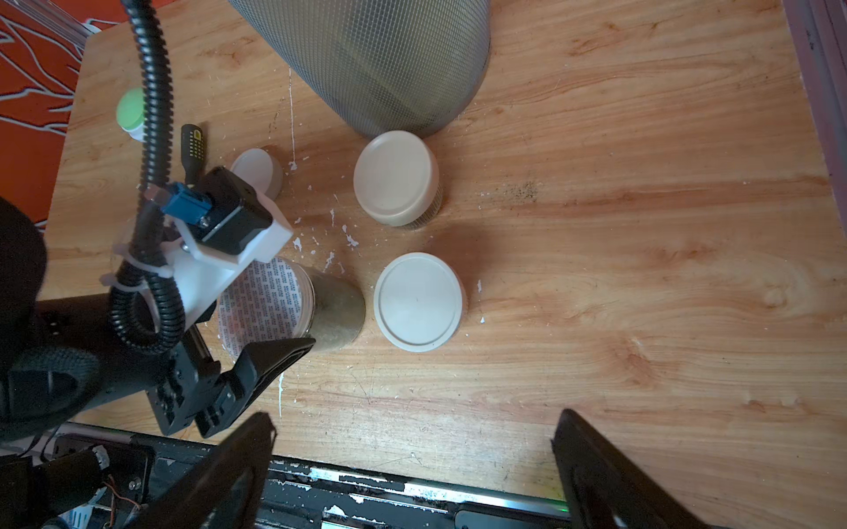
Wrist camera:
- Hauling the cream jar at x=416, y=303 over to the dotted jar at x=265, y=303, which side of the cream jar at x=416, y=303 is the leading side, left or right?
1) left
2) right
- 1)
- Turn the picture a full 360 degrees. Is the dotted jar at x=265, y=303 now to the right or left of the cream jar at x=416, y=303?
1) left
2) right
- 1)
